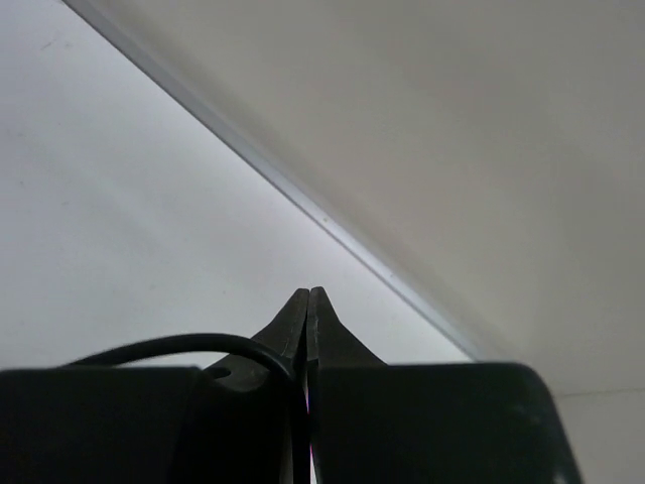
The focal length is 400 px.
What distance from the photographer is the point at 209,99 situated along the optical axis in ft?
1.842

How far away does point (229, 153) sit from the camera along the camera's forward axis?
539 mm

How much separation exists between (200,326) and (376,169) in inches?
11.02

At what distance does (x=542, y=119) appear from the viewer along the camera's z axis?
0.358 metres

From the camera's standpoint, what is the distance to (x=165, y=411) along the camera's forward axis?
3.2 cm

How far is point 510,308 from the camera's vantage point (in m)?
0.543

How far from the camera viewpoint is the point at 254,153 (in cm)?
56.3

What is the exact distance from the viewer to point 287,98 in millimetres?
496

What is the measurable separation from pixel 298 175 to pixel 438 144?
0.722 feet

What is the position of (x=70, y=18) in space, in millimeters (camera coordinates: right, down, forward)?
(-329, -293, 510)

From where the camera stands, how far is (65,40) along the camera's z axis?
1.620ft

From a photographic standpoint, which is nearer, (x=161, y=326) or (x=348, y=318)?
(x=161, y=326)

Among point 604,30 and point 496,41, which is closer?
point 604,30

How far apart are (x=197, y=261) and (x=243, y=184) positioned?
0.420 ft

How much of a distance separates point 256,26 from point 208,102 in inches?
5.96

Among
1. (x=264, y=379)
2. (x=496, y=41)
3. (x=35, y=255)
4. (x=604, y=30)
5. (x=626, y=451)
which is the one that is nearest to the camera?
(x=264, y=379)

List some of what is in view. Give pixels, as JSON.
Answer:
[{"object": "thin black cable", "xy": [181, 346]}]

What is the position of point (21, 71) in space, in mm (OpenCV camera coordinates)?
(-350, -201, 455)
